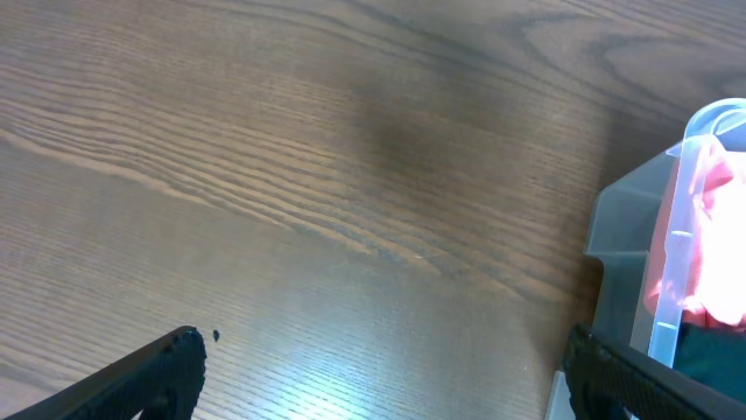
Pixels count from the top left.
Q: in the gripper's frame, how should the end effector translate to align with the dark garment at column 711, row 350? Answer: Move the gripper 0.175 meters right and 0.078 meters down.
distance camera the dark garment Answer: Somewhere near 0.193 meters.
